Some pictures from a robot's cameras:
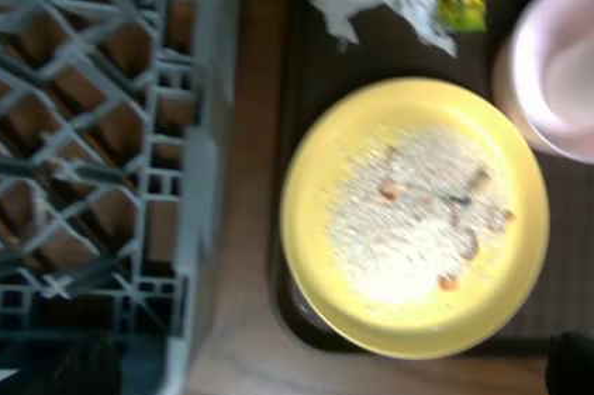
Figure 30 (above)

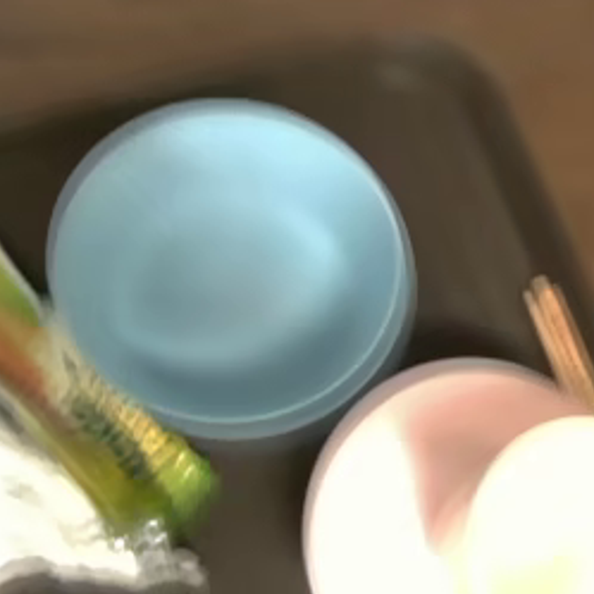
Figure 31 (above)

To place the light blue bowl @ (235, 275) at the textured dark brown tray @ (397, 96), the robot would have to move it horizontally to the right in the image.
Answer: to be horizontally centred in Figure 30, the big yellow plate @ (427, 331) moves left.
